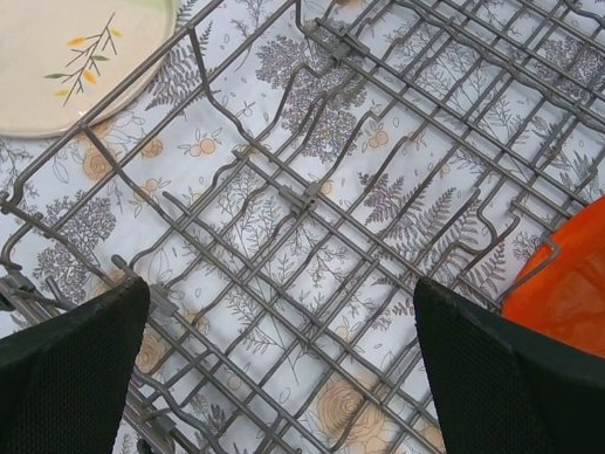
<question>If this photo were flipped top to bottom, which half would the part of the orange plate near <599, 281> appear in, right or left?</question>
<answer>Right</answer>
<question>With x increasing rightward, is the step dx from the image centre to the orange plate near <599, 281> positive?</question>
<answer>Yes</answer>
